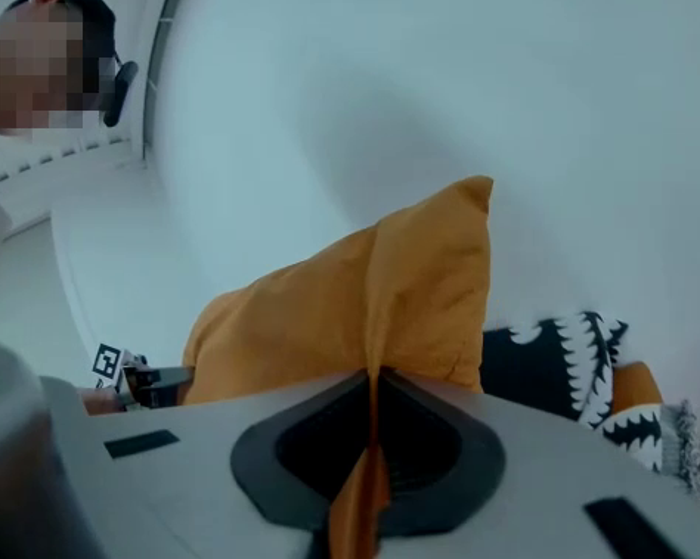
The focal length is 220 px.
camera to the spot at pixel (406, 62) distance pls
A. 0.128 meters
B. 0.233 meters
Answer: B
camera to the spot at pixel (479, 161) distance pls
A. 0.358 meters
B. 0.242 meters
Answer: B
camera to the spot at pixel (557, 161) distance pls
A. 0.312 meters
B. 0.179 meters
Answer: B
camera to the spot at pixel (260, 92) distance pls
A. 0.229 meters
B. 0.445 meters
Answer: B
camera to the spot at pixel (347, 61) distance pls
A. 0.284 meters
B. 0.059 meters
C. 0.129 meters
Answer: A
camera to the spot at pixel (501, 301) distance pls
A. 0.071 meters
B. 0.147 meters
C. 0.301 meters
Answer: C
